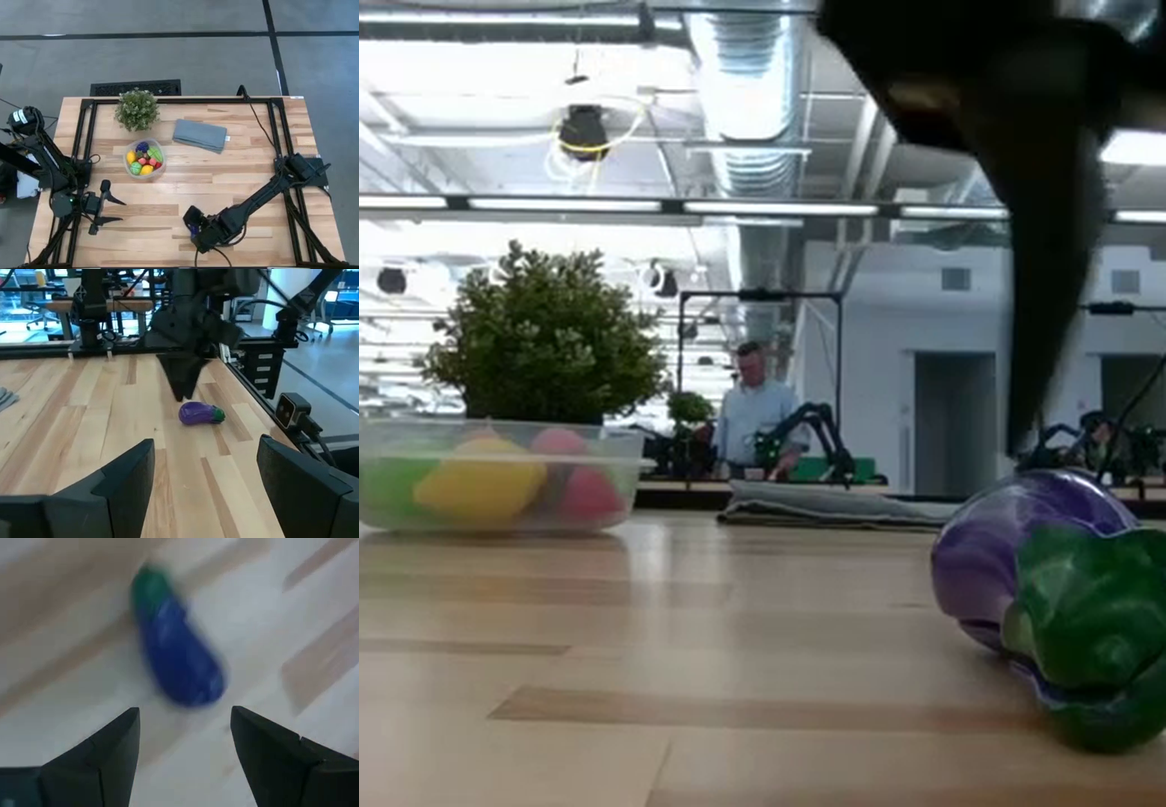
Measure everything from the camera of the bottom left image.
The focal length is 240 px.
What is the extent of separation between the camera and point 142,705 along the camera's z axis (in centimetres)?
13.3

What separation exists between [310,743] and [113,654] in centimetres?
9.1

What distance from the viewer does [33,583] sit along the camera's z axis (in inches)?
3.92

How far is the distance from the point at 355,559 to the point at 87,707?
0.20 m

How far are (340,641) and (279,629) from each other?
0.06 m

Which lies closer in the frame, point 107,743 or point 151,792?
point 107,743

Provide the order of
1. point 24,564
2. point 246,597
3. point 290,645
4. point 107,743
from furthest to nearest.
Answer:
1. point 290,645
2. point 246,597
3. point 24,564
4. point 107,743

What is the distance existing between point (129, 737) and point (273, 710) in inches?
4.85

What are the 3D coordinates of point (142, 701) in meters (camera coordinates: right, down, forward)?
(-0.020, 0.016, 0.133)

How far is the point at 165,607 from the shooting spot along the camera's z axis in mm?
100

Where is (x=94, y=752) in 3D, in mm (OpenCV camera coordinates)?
(-23, 21, 64)

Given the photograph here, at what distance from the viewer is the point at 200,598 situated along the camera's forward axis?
0.13 metres

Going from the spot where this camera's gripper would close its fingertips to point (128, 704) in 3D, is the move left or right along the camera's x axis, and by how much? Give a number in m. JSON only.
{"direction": "left", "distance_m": 0.031}

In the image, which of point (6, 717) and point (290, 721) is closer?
point (6, 717)

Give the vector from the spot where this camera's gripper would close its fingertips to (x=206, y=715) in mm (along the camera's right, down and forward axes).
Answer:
(13, 8, 43)

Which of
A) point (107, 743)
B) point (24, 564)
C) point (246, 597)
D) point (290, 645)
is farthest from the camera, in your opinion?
point (290, 645)

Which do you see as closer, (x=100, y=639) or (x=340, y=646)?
(x=100, y=639)

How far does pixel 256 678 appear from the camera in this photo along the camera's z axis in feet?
0.53

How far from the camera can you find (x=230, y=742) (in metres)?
0.17

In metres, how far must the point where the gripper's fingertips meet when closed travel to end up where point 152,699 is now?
0.03

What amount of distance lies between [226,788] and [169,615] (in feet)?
0.44

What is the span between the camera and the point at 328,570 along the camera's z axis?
0.16 metres

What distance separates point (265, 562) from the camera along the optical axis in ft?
0.47

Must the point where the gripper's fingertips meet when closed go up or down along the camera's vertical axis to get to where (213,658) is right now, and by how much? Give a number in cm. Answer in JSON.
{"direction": "up", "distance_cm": 2.5}

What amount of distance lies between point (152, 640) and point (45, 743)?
75 millimetres

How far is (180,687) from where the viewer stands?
0.11 m

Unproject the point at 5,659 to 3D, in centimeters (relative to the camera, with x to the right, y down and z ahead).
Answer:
(-7.7, -0.6, 10.2)
